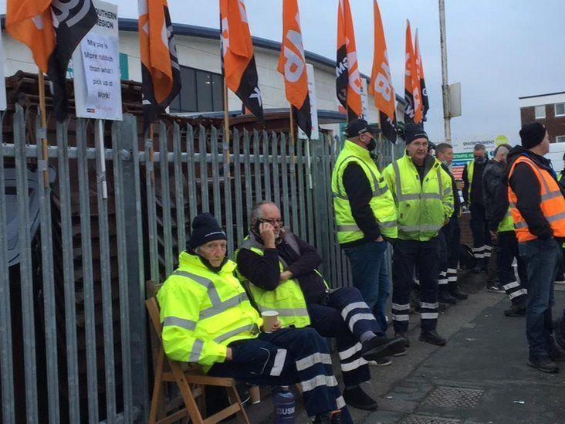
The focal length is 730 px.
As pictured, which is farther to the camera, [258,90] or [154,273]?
[258,90]

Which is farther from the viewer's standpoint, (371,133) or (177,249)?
(371,133)

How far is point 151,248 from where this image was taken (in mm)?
4498

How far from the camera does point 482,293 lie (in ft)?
32.4

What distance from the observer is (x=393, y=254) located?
705cm

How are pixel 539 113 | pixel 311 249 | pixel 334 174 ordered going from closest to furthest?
pixel 311 249, pixel 334 174, pixel 539 113

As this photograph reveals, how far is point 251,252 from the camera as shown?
4.87 m

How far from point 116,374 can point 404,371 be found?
8.48 ft

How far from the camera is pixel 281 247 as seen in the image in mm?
5232

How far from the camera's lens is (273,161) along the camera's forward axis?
5.87 m

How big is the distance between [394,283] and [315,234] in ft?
2.90

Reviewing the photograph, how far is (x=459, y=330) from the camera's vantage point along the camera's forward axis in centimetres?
765

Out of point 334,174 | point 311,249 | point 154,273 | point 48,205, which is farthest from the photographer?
point 334,174

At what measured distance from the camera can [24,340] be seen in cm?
359

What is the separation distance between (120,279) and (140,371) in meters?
0.60

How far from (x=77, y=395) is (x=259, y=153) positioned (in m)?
2.54

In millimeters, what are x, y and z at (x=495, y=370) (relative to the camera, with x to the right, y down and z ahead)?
(1762, 1312, 6063)

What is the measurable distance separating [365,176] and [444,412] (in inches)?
79.9

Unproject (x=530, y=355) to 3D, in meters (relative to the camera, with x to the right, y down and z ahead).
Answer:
(2.05, 1.19, 6.05)

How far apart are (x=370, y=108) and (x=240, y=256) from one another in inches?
989

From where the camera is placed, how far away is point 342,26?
25.1ft

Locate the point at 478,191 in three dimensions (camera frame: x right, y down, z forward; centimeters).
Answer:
(279, -29, 1039)

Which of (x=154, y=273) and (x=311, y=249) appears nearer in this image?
(x=154, y=273)
